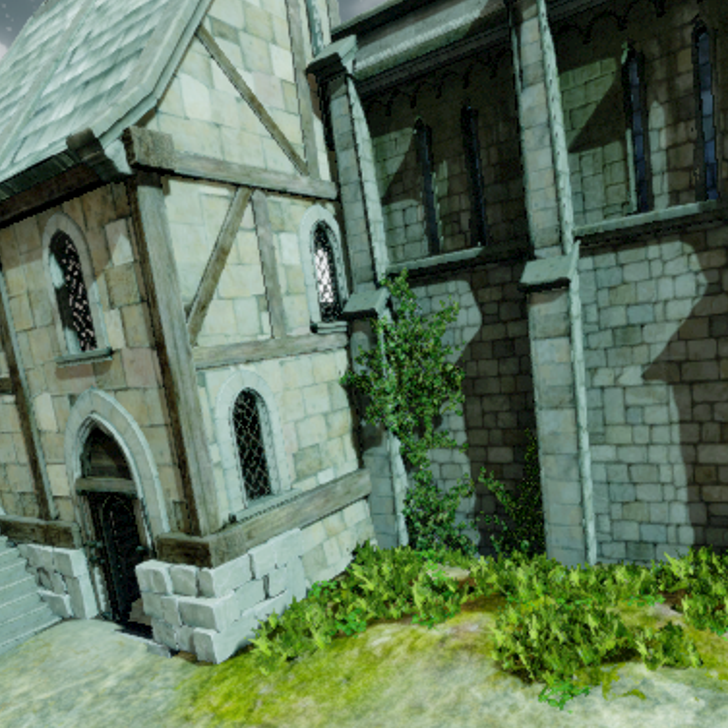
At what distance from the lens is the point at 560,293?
9735mm

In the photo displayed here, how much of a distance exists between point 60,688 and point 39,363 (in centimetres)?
539

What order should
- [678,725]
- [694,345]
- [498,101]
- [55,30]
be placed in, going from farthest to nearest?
[55,30], [498,101], [694,345], [678,725]

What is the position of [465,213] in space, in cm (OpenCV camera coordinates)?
(186, -265, 1131)

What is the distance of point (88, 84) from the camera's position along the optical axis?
36.3 ft

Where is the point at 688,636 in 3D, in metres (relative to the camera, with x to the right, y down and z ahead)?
(3.88, 3.25, 6.87)

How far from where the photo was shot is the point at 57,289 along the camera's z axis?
34.8ft

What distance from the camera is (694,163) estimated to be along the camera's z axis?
29.7 feet

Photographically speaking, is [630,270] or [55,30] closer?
[630,270]

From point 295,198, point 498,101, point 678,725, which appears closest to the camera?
point 678,725

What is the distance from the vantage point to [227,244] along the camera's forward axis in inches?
400

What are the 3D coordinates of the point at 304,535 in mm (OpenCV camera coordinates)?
(-1008, 3036, 10735)

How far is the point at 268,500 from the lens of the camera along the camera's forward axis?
10.2 m

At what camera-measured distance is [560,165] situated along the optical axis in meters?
9.85

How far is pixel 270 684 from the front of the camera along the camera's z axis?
816cm

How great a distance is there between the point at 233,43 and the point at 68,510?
28.0ft

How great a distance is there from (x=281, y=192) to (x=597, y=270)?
5.57 meters

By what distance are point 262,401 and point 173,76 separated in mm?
5003

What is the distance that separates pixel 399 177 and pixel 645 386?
593cm

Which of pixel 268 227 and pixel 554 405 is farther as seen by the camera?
pixel 268 227

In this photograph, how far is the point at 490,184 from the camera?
35.9 feet

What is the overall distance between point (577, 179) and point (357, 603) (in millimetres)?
7718

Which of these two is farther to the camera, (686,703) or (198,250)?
(198,250)
